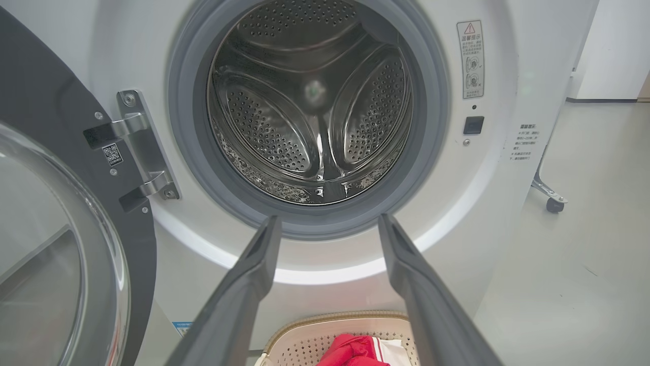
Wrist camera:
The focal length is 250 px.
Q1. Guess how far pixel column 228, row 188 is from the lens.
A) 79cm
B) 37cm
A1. B

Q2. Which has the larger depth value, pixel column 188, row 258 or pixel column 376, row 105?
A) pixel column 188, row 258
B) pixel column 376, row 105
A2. B

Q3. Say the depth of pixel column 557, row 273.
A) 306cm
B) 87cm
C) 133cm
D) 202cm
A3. B

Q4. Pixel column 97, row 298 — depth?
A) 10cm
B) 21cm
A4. B

